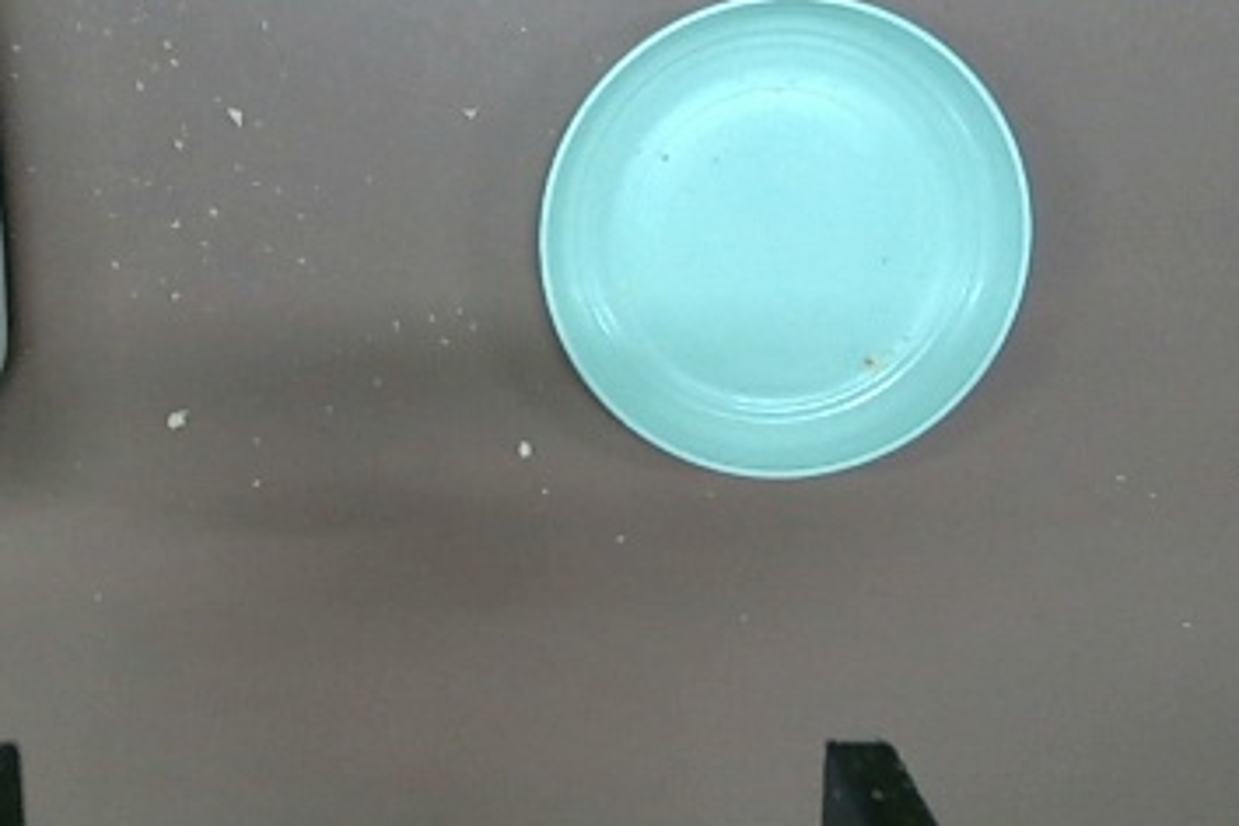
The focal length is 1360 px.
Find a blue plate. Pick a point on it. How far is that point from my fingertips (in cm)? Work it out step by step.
Where the fingertips would meet: at (427, 769), depth ≈ 16.4 cm
Blue plate: at (785, 222), depth ≈ 56.2 cm
Ahead = object depth - fingertip depth = 56.2 - 16.4 = 39.8 cm
Right of the fingertips ≈ 12.3 cm
Down from the fingertips ≈ -7.6 cm
Distance = √(ahead² + right² + down²) = √(39.8² + 12.3² + (-7.6)²) = 42.3 cm
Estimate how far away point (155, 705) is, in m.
0.61
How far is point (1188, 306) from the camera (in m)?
0.57
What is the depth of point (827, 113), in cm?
55.3
